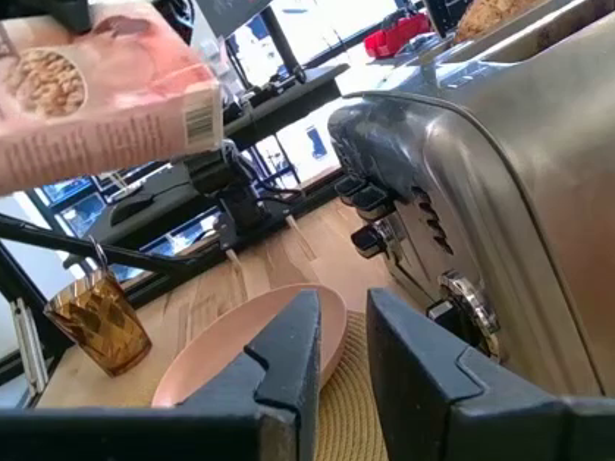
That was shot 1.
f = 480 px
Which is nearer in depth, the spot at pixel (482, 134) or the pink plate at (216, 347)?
The closer one is the spot at pixel (482, 134).
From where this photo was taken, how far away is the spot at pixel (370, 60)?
Depth: 314.0 centimetres.
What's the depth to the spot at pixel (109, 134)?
That's 30.4 centimetres.
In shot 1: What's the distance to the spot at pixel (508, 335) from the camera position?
23.3 centimetres from the camera.
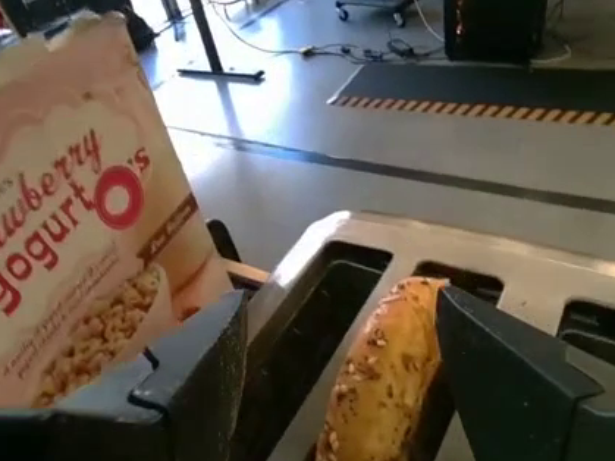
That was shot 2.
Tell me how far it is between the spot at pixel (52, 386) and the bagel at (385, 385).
Around 23.2 centimetres.
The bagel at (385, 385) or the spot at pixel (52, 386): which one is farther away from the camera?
The spot at pixel (52, 386) is further.
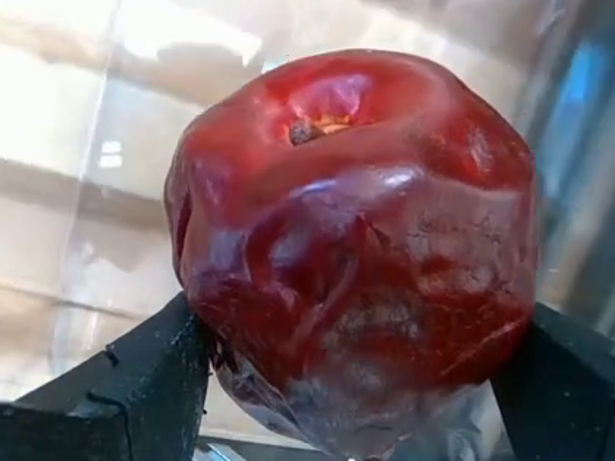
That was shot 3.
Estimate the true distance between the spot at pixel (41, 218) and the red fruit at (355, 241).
Roughly 14.1 centimetres.
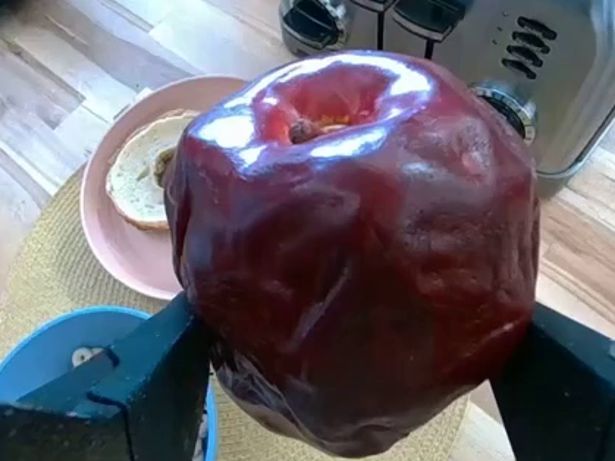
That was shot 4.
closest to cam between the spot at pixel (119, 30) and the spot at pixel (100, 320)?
The spot at pixel (100, 320) is in front.
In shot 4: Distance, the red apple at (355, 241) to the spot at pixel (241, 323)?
Looks like 2.5 centimetres.
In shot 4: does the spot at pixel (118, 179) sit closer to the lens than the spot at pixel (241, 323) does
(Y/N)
N
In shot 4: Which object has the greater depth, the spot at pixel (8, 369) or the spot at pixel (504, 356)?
That would be the spot at pixel (8, 369).
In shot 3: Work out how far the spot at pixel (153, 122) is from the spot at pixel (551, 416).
I'd say 14.4 centimetres.
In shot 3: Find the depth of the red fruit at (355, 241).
It's roughly 6.3 centimetres from the lens.
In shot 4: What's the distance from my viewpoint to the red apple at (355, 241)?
About 6.4 centimetres from the camera.
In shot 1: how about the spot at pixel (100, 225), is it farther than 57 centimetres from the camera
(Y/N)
Y
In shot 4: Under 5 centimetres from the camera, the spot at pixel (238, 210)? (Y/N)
N
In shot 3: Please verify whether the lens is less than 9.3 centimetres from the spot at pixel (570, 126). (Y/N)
N
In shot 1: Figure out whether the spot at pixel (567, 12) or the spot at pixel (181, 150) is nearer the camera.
The spot at pixel (567, 12) is the nearer one.
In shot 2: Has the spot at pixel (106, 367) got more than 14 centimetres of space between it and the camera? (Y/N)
Y
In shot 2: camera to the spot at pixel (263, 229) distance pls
Maybe 202.5 centimetres.
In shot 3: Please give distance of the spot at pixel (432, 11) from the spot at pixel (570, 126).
That's roughly 8.1 centimetres.
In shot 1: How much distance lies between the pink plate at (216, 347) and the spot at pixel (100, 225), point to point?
About 85.8 centimetres apart.
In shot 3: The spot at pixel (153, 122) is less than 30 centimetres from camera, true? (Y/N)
Y
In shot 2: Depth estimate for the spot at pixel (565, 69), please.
247.5 centimetres, roughly.
